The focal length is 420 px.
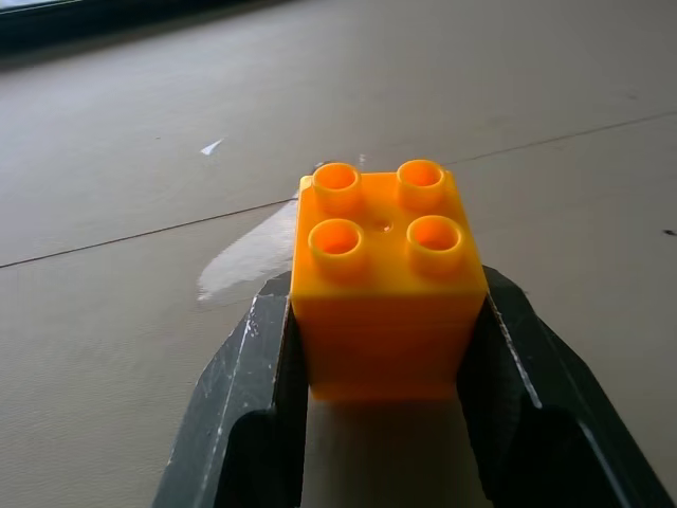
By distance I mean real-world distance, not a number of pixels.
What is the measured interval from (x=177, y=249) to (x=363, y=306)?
87 millimetres

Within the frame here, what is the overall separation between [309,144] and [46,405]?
4.90 inches

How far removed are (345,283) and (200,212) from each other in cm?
9.3

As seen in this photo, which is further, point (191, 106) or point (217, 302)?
point (191, 106)

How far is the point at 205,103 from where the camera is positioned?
20.3 cm

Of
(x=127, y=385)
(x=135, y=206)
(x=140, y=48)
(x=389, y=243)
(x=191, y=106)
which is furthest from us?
(x=140, y=48)

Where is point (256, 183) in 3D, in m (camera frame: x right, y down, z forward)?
(-0.030, -0.027, 0.155)

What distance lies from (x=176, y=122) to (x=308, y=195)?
0.439ft

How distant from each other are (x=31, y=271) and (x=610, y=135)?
21.4 centimetres

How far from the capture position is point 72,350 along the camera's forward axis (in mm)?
110

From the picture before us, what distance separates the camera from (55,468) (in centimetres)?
8.9

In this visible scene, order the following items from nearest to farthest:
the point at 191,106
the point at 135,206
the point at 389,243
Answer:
the point at 389,243, the point at 135,206, the point at 191,106

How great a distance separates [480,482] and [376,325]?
0.105 feet

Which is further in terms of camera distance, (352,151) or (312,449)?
(352,151)

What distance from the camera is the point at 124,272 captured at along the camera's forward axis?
130 millimetres

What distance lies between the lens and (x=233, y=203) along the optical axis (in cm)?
14.8

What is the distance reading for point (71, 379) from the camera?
104 millimetres

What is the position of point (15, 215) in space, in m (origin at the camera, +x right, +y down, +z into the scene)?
(-0.119, -0.015, 0.152)

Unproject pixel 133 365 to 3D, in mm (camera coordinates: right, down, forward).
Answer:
(-52, 28, 105)

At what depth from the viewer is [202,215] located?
0.474 feet

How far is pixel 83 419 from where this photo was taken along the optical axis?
96mm

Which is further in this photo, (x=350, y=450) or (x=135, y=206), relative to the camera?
(x=135, y=206)

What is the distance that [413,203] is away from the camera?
8.0cm
